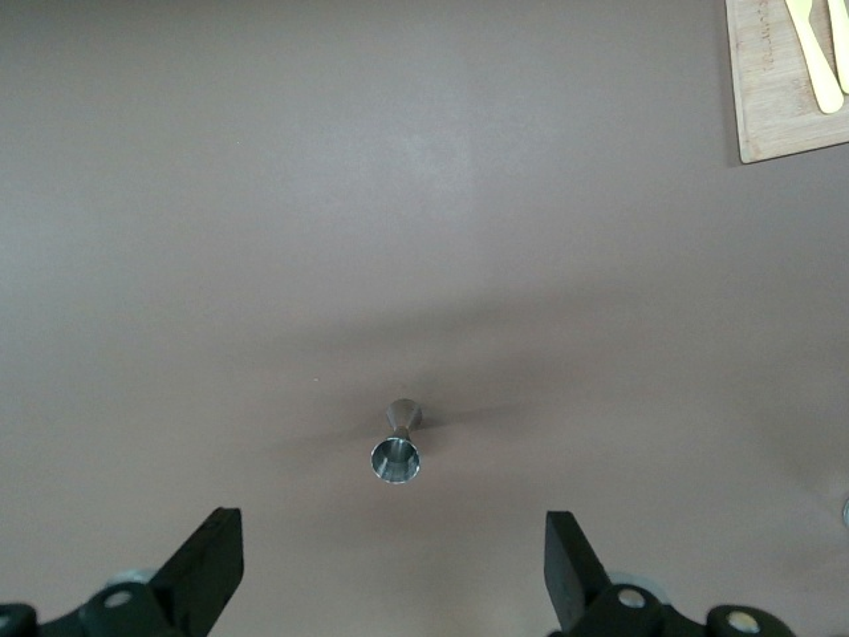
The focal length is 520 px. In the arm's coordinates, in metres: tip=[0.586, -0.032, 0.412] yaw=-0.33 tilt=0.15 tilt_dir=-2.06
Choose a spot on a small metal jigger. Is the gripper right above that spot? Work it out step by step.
Small metal jigger: at (397, 451)
Going straight down, the gripper lands at: (428, 293)
Error right in the image ≈ -0.034 m
Error up in the image ≈ -0.152 m
Image right, in the arm's axes = (cos(yaw), sin(yaw)) = (cos(-0.33), sin(-0.33)) = (0.946, -0.324)
Image up, in the arm's axes = (-sin(yaw), cos(yaw)) = (0.324, 0.946)
Move = error right × image right + error up × image up = -0.034 × (0.946, -0.324) + (-0.152) × (0.324, 0.946) = (-0.081, -0.133) m
Target = tip + move = (0.586, -0.032) + (-0.081, -0.133) = (0.505, -0.165) m
Length of the move = √((-0.081)² + (-0.133)²) = 0.156 m
Lined up (within 0.02 m)? 0.156 ≥ 0.02, so no
